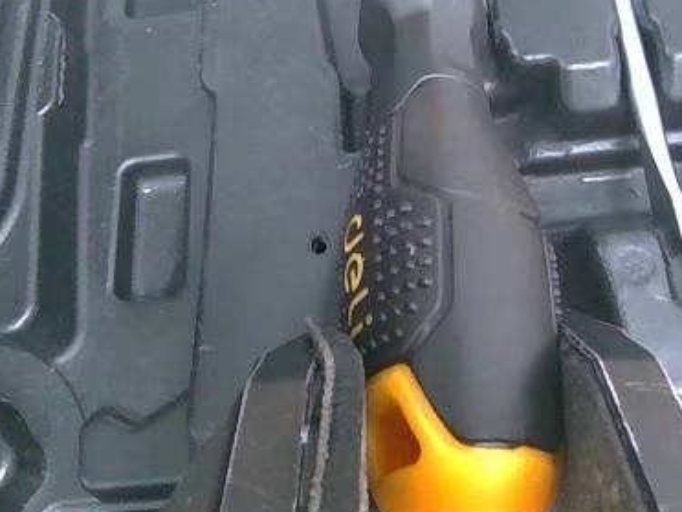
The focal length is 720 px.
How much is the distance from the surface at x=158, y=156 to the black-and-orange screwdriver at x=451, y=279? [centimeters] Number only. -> 8.3
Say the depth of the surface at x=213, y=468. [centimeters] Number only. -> 6.8
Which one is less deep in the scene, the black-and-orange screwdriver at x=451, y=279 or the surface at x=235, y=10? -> black-and-orange screwdriver at x=451, y=279
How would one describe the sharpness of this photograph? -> The image is somewhat soft and grainy, although the main shapes remain clear.
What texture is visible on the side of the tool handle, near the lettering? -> The handle has a pattern of small raised bumps.
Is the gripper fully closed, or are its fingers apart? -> Its fingers are apart.
